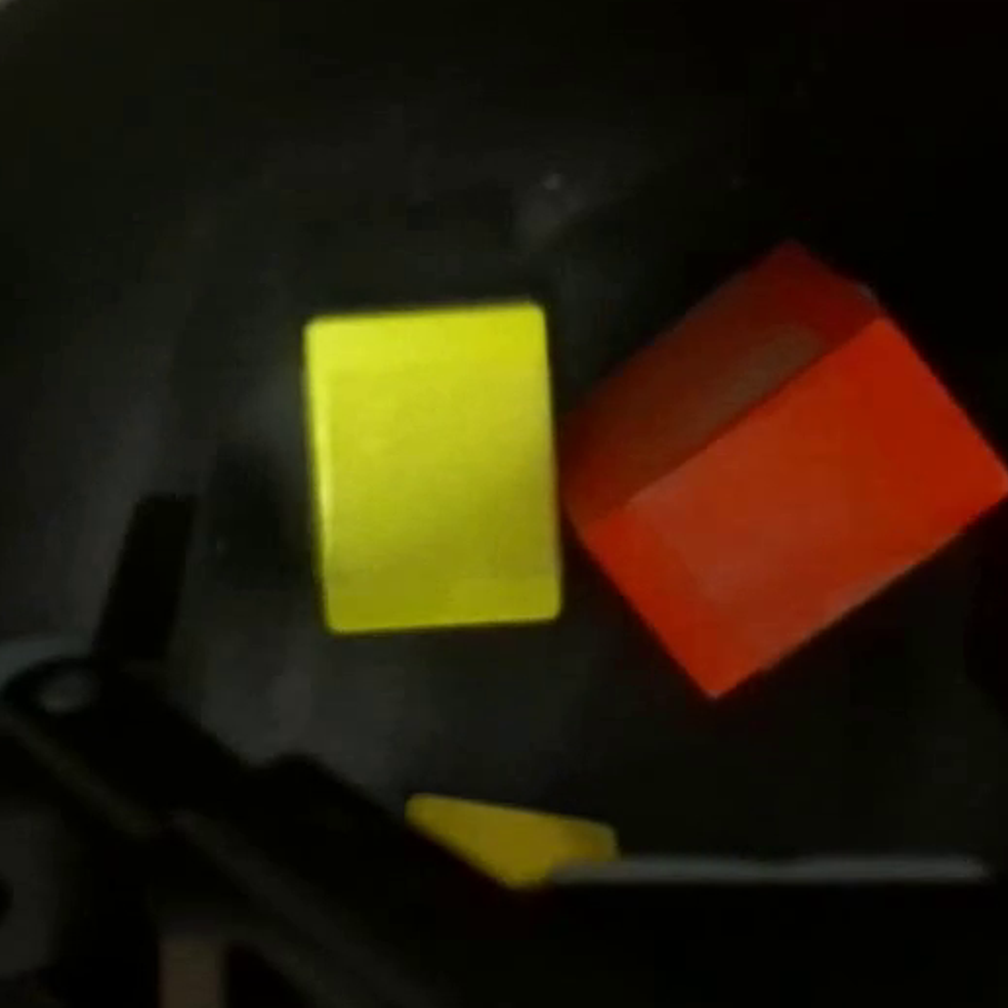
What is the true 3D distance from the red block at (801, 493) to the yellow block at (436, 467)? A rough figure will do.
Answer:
40 mm
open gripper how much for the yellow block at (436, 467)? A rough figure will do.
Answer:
28 mm
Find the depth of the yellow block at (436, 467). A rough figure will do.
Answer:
163 mm
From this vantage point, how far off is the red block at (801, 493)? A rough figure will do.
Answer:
151 mm
